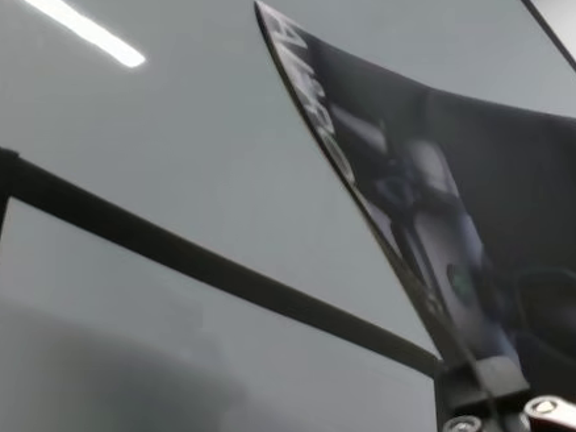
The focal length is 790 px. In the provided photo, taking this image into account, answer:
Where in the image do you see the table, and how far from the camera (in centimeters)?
(193, 103), 35.4 centimeters

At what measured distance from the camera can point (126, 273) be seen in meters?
0.299

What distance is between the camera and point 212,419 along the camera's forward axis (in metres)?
0.313

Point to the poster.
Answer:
(496,210)

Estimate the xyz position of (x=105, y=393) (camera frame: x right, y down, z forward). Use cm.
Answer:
(-6.4, 6.2, 27.7)

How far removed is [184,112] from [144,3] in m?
0.049

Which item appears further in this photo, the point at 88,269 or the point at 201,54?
the point at 201,54

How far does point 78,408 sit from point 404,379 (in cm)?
22.5

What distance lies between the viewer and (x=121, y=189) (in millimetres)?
308

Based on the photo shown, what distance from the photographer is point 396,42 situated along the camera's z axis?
0.530 meters

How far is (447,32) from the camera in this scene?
2.020 ft

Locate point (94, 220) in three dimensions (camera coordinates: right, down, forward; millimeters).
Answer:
(-72, 2, 294)

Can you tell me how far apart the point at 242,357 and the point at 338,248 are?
10.4cm

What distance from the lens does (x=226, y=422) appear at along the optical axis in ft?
1.049

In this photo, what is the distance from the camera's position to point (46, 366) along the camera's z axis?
26.1cm

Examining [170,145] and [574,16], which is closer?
[170,145]

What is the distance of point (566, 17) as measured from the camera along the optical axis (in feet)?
7.606

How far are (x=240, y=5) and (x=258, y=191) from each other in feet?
0.313

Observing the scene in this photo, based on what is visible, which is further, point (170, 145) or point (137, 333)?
point (170, 145)
